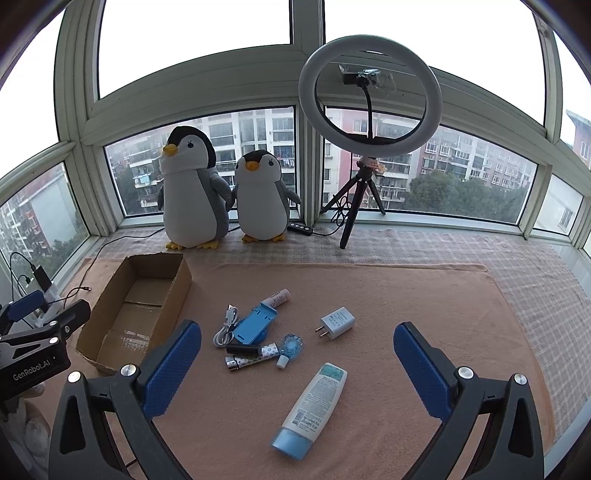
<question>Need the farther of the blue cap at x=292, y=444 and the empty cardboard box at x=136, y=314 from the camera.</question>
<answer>The empty cardboard box</answer>
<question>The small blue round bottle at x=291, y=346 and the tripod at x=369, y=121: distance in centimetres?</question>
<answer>Approximately 41.8 centimeters</answer>
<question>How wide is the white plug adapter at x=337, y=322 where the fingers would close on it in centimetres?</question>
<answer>Approximately 3.8 centimeters</answer>
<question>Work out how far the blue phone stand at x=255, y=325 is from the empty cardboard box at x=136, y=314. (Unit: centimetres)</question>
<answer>Approximately 25.7 centimeters</answer>
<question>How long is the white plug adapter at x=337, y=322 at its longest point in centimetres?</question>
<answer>Approximately 5.4 centimeters</answer>
